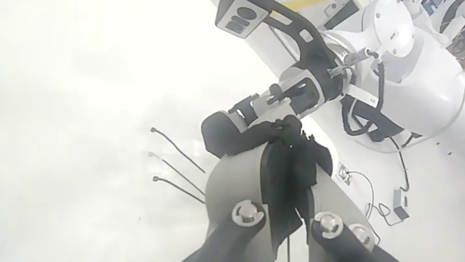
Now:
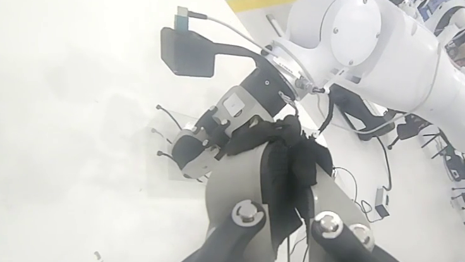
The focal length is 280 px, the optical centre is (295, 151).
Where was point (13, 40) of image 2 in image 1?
[1, 73]
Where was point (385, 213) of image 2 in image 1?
[405, 215]
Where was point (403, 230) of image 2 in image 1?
[425, 231]
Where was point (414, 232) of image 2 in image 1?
[437, 232]
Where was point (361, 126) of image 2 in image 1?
[373, 127]
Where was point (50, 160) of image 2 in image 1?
[42, 195]
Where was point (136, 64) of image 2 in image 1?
[131, 86]
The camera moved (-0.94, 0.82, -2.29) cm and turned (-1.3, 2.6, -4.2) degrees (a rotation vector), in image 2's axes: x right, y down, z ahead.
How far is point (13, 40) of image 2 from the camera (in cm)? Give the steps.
Same point in image 1: (1, 73)
Lens distortion: small
Corrected for the turn = (1, 73) rotated by (1.3, -2.6, 4.2) degrees = (-22, 39)
Parallax in x = -22 - 13 = -35 px
Pixels from centre = -22 - 295 = -317 px
Depth = (focal length · move right - pixels from centre · move ahead) / parallax = (280 · (-0.94) - (-317) · (-2.29)) / (-35) = (-263.2 - 725.93) / (-35) = -989.13 / (-35) = 28.3 cm
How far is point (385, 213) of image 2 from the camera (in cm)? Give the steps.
Same point in image 1: (405, 215)
Lens distortion: small
Corrected for the turn = (405, 215) rotated by (1.3, -2.6, 4.2) degrees = (385, 215)
Parallax in y = 215 - 213 = 2 px, too small to triangulate
Depth ≈ 238.7 cm
